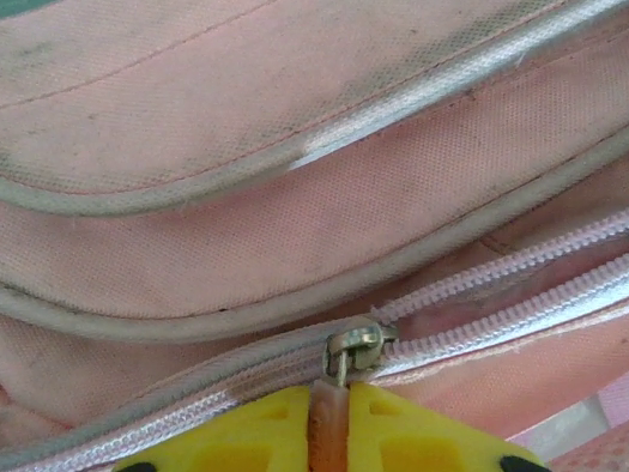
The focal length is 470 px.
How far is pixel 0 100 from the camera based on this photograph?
9.2 cm

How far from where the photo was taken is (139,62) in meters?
0.10

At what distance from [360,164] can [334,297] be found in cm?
2.8

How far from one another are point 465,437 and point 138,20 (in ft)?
0.32

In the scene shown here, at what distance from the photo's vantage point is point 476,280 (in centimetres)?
8.6

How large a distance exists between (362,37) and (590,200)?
0.195 ft

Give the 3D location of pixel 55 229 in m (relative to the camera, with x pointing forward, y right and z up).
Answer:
(0.094, -0.051, 0.001)

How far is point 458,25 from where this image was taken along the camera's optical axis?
0.10 m

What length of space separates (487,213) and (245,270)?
5.0 cm

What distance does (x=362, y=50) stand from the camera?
95 millimetres

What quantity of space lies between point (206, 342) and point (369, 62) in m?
0.07

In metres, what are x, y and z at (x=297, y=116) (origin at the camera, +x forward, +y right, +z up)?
(0.092, -0.003, 0.023)

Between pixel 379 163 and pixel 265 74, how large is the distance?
0.096 ft

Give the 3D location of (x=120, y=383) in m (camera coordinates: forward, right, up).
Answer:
(0.099, -0.041, -0.031)

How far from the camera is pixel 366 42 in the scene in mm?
96

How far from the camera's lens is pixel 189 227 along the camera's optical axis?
95mm

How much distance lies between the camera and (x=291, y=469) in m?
0.06

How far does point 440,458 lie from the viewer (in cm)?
6.9
